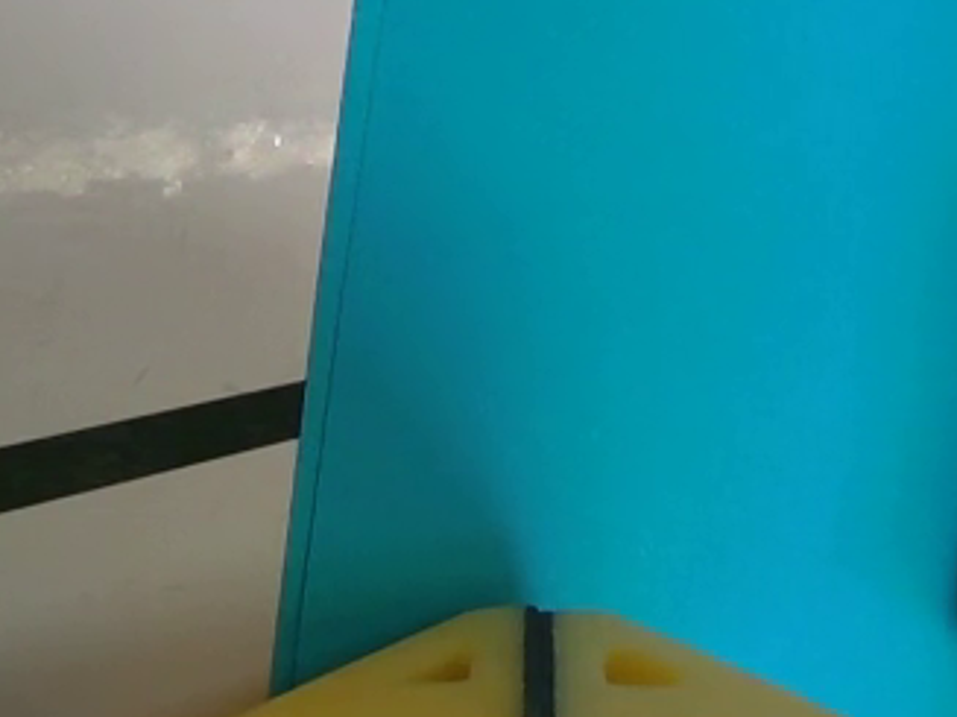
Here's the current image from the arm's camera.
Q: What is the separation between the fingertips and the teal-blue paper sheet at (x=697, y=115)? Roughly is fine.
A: 2 inches
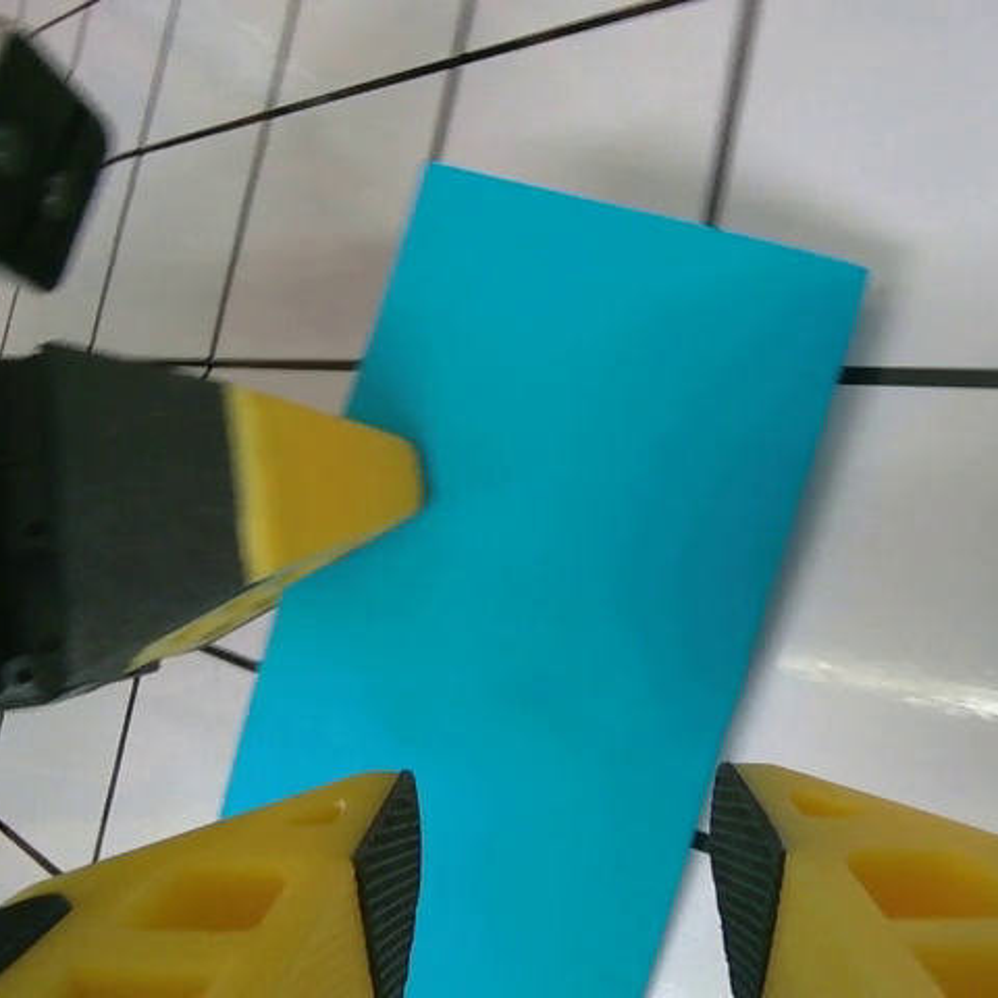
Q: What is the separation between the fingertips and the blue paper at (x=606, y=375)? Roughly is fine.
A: 4 inches
